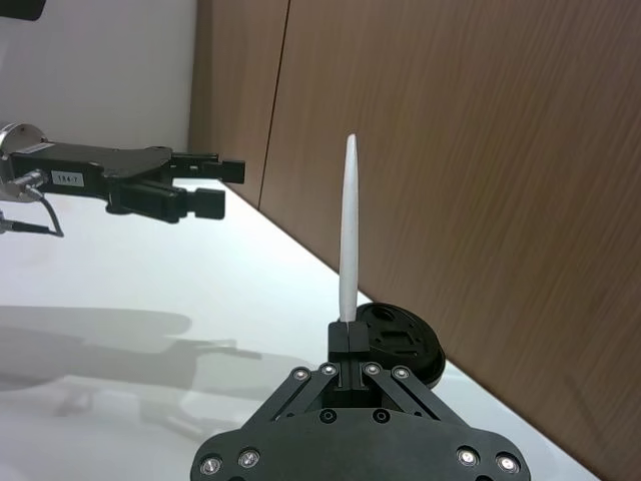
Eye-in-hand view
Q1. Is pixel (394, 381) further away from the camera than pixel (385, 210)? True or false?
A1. false

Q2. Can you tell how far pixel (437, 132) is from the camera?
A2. ~17.2 inches

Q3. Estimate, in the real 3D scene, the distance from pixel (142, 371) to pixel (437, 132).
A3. ~15.2 inches

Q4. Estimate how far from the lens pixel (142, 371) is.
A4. ~14.1 inches

